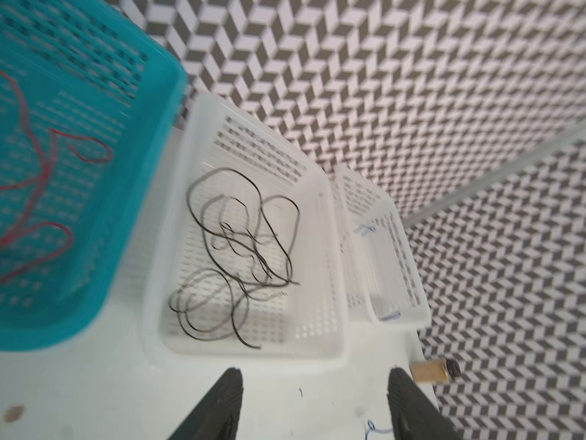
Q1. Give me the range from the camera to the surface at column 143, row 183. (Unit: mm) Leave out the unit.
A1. 264

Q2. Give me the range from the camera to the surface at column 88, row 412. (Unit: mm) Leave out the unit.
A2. 234

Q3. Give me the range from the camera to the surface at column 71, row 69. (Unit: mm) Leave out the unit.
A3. 367

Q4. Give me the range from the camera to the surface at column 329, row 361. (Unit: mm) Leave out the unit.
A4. 312

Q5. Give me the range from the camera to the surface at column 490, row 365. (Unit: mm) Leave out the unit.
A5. 596

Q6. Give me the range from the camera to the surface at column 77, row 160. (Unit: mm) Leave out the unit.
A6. 331

